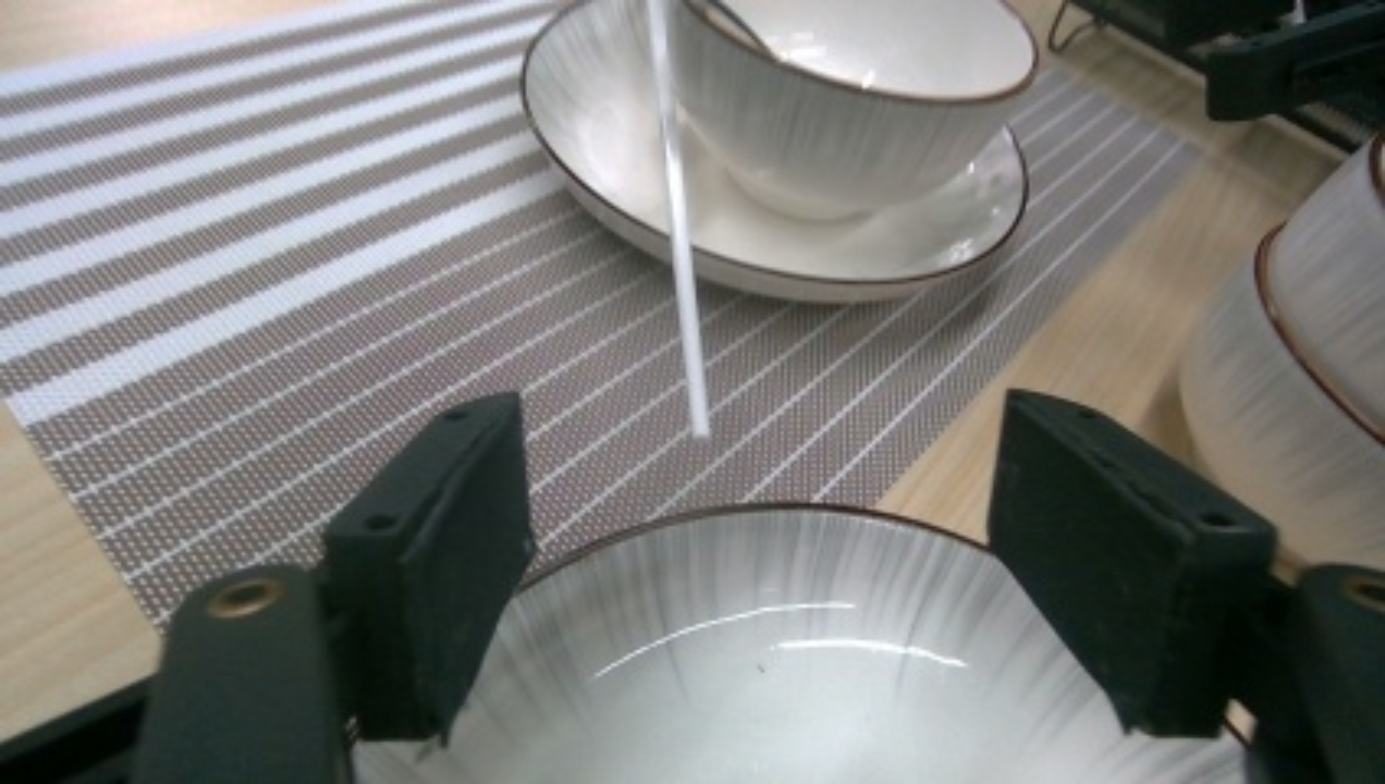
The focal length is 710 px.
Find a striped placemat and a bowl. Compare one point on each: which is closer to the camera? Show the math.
Striped placemat: pixel (308, 262), depth ≈ 21.1 cm
Bowl: pixel (844, 122), depth ≈ 18.8 cm
Comparison: 18.8 < 21.1
Answer: bowl
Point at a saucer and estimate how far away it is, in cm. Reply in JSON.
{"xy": [873, 256], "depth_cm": 24.5}
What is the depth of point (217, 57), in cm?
26.3
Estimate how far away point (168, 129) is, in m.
0.235
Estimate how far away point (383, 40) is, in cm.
29.0
